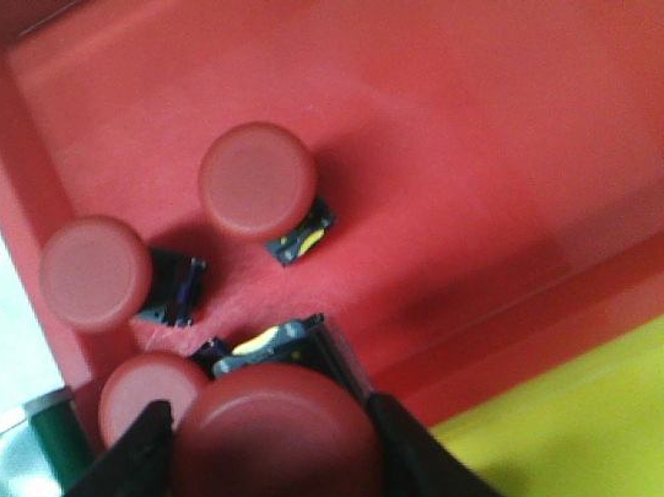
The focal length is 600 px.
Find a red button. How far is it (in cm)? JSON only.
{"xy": [259, 174], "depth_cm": 19.0}
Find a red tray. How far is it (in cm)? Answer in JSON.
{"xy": [485, 135], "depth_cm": 25.3}
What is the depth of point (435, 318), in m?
0.249
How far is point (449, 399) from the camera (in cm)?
21.9
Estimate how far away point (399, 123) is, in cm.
25.9
